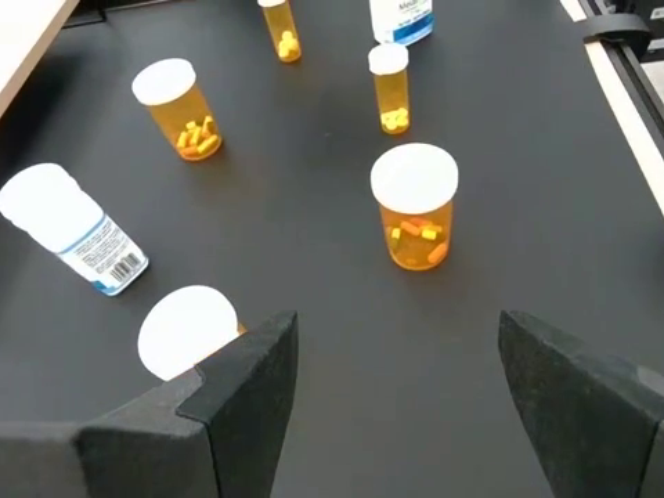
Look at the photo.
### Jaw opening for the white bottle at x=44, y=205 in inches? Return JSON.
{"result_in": 1.5}

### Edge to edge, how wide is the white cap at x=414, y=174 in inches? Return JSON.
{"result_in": 1.8}

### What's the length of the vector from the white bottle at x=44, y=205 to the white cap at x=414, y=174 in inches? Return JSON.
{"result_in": 8.0}

